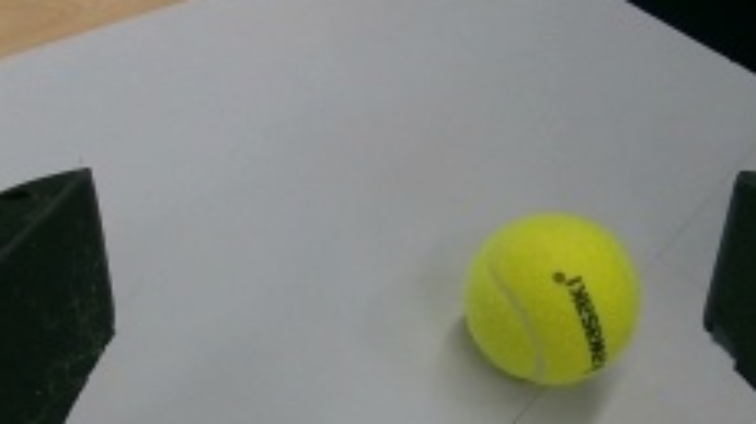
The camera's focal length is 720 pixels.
[request] Could you tell me whether the yellow-green tennis ball would fit into a gap 10 cm wide?
[reply] Yes
[request] From the camera, how far is the yellow-green tennis ball (cm)? A rough figure will do. Just the number.
[reply] 25
